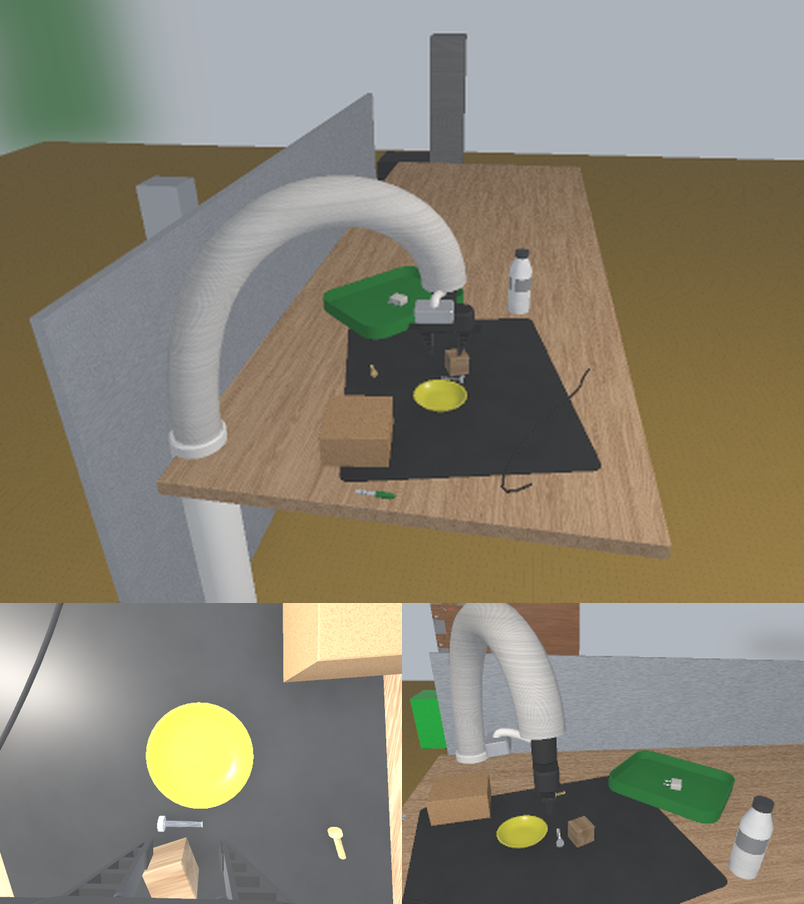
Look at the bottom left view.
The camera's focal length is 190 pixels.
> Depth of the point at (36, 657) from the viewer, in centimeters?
17.6 cm
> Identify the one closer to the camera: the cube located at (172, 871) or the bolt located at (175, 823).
the cube
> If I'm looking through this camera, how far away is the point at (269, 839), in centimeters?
19.0 cm
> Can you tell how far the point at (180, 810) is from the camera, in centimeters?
19.0 cm
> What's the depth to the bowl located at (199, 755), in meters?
0.178 m
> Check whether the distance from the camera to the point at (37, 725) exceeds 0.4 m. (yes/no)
no
